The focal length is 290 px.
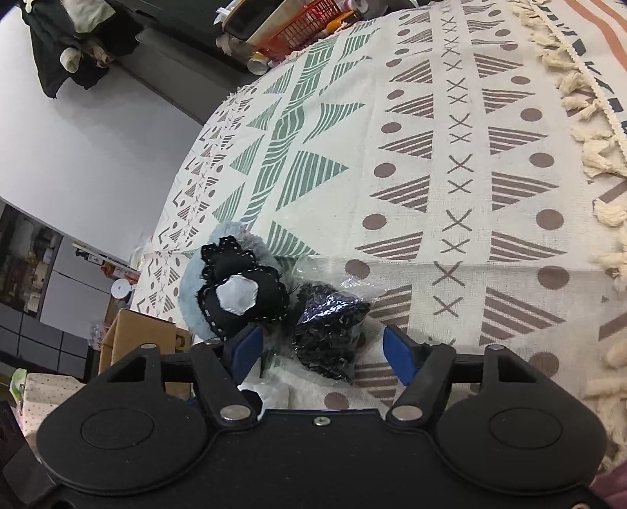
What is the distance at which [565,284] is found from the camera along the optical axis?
108mm

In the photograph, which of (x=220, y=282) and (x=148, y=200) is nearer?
(x=220, y=282)

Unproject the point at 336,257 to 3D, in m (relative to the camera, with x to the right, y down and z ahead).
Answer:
(0.010, -0.001, 0.206)

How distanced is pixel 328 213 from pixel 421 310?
111mm

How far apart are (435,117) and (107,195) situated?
4.928 ft

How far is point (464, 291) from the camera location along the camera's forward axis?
146 mm

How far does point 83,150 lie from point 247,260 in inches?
58.73

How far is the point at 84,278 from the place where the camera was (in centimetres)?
190.2

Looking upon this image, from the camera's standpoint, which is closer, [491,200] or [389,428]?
[389,428]

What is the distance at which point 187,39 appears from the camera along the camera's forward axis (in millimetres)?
557

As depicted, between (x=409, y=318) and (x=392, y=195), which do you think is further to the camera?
(x=392, y=195)

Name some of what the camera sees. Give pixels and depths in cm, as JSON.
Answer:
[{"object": "black sequined packet", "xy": [331, 333], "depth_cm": 14.1}]

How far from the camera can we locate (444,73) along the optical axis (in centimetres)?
21.3

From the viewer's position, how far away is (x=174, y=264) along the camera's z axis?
41.8 cm

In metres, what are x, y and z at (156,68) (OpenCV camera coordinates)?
(-0.840, -0.966, 1.082)

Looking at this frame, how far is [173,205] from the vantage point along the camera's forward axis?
55.6 cm

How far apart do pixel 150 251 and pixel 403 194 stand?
1.792 feet

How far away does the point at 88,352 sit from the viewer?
224.3 centimetres
